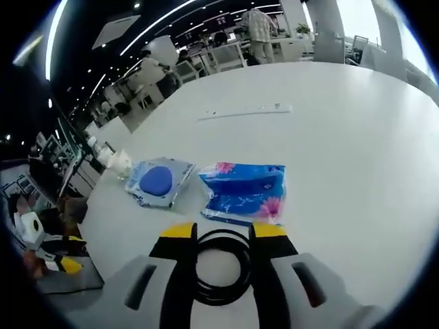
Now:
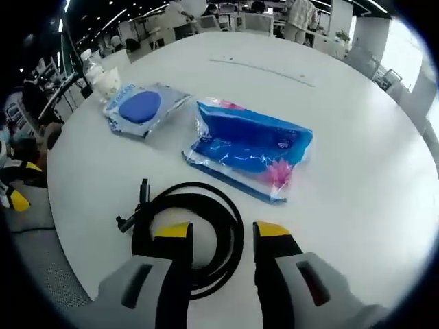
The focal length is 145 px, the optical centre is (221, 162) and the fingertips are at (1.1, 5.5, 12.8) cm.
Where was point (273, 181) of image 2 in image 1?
[268, 214]
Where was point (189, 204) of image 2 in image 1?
[215, 245]
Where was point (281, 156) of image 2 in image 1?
[268, 195]
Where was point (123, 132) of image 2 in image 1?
[151, 205]
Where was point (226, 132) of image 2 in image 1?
[227, 189]
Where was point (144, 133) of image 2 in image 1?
[168, 204]
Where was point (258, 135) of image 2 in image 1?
[248, 185]
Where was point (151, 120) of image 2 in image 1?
[170, 193]
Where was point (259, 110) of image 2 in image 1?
[247, 162]
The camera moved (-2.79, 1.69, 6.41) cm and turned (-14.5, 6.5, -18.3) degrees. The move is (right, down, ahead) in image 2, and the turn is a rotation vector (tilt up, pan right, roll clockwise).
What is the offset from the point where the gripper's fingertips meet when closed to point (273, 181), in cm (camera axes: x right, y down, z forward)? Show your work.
Match in image 1: (268, 214)
Lens distortion: small
Without the rotation = (268, 214) rotated by (14.5, -6.5, 18.3) degrees = (237, 183)
Parallax in x = 237 - 273 = -36 px
Pixels from centre = 237 - 221 = 16 px
Depth = (focal length * move right - pixels from centre * move ahead) / parallax = (145 * (-2.79) - 16 * 6.41) / (-36) = (-404.55 - 102.56) / (-36) = -507.11 / (-36) = 14.1 cm
Right of the camera ~ 5.2 cm
Down from the camera ~ 1.9 cm
Offset = (right, down, depth) - fingertips = (5.2, 1.9, 14.1) - (1.1, 5.5, 12.8) = (4.1, -3.6, 1.3) cm
Between the fingers? no
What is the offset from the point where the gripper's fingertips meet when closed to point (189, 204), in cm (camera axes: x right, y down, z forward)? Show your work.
Match in image 1: (215, 245)
Lens distortion: too large to triangulate
Depth ~ 13.7 cm
Right of the camera ~ -3.2 cm
Down from the camera ~ 4.2 cm
Offset = (right, down, depth) - fingertips = (-3.2, 4.2, 13.7) - (1.1, 5.5, 12.8) = (-4.3, -1.3, 0.9) cm
Between the fingers? maybe
